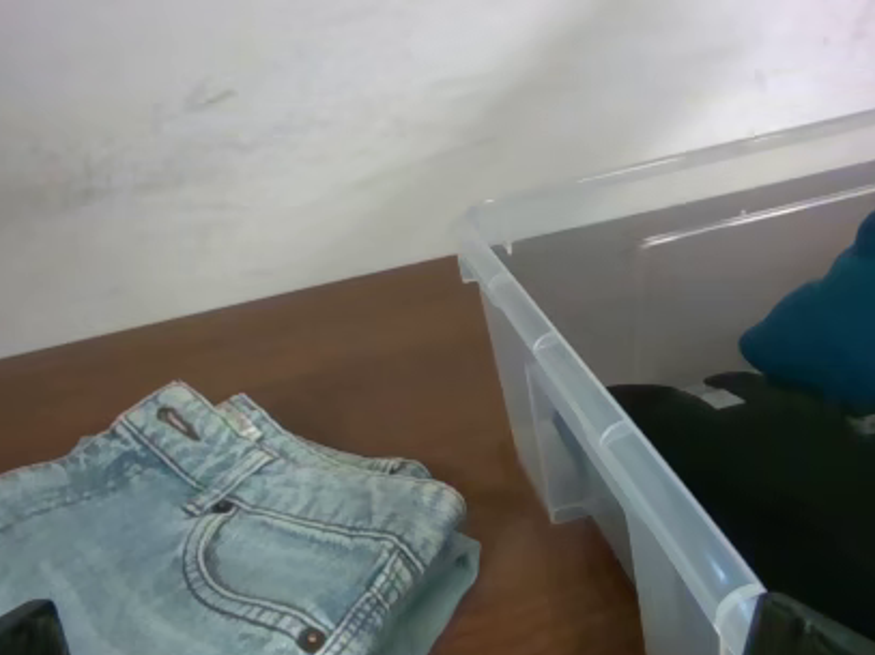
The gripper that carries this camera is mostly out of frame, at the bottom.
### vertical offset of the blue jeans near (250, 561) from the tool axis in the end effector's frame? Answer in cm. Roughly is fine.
Down 13 cm.

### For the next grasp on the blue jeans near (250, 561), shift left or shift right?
Left.

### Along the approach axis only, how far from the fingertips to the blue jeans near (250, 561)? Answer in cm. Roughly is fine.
17 cm.

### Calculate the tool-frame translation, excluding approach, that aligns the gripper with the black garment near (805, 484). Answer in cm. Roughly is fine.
Right 14 cm, then down 7 cm.

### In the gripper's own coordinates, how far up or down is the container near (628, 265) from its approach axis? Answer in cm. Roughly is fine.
Down 3 cm.

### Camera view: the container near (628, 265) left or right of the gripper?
Right.

